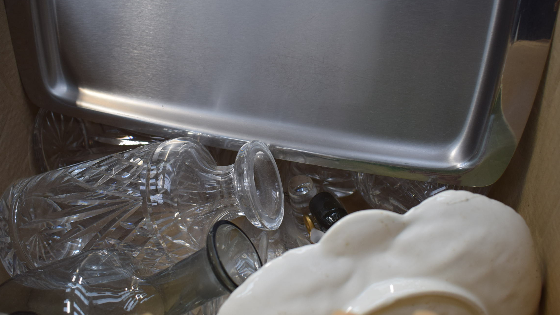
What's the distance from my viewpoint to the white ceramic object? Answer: 17.5 inches.
